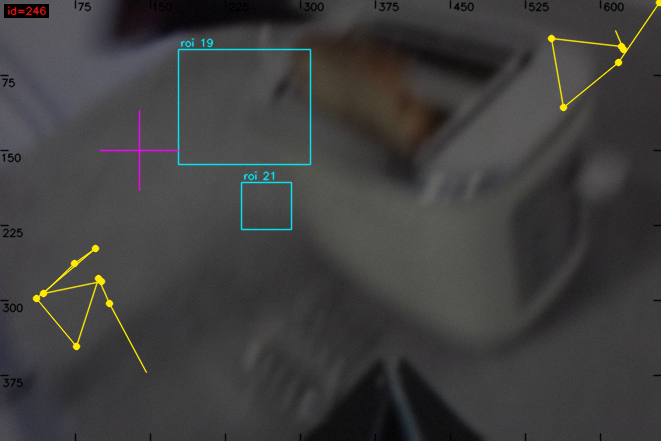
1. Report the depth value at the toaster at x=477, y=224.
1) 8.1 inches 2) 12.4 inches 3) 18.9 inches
2
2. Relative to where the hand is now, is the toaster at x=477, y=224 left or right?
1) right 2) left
1
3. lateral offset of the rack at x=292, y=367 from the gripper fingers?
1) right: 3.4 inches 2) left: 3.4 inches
2
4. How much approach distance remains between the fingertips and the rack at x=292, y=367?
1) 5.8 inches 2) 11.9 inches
2
